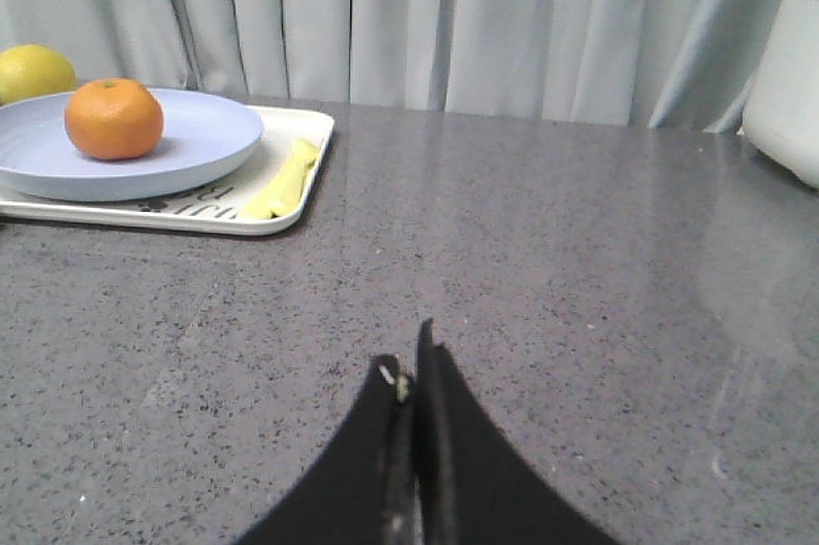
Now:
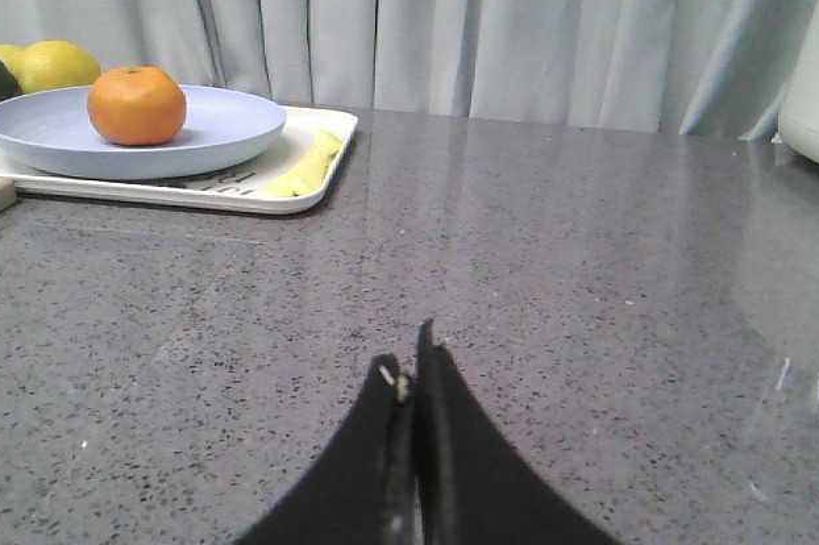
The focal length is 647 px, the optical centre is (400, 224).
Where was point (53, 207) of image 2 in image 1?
[36, 233]
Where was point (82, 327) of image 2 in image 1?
[72, 370]
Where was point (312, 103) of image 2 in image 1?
[289, 99]
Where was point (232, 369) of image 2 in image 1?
[217, 413]
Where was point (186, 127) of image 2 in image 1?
[164, 136]
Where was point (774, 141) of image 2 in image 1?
[740, 133]
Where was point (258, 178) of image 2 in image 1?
[237, 193]
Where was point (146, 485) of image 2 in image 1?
[141, 540]
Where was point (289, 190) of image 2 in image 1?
[267, 209]
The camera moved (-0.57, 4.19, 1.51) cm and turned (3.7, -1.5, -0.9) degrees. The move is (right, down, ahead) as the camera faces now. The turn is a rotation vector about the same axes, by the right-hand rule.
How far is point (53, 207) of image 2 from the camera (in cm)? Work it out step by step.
Match in image 1: (36, 233)
Lens distortion: small
Without the rotation = (36, 233) rotated by (-3.7, 1.5, 0.9) degrees = (57, 269)
Shift in y = 269 − 207 = 62 px
Pixels from centre = 269 − 224 = 45 px
Depth = (focal length × move down − pixels from centre × move ahead) ÷ shift = (647 × 4.19 − 45 × 1.51) ÷ 62 = (2710.93 − 67.95) ÷ 62 = 2642.98 ÷ 62 = 42.6 cm
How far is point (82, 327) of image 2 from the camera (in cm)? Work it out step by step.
Match in image 1: (72, 370)
Lens distortion: small
Without the rotation = (72, 370) rotated by (-3.7, 1.5, 0.9) degrees = (85, 407)
Shift in y = 407 − 327 = 80 px
Pixels from centre = 407 − 224 = 183 px
Depth = (focal length × move down − pixels from centre × move ahead) ÷ shift = (647 × 4.19 − 183 × 1.51) ÷ 80 = (2710.93 − 276.33) ÷ 80 = 2434.6 ÷ 80 = 30.4 cm
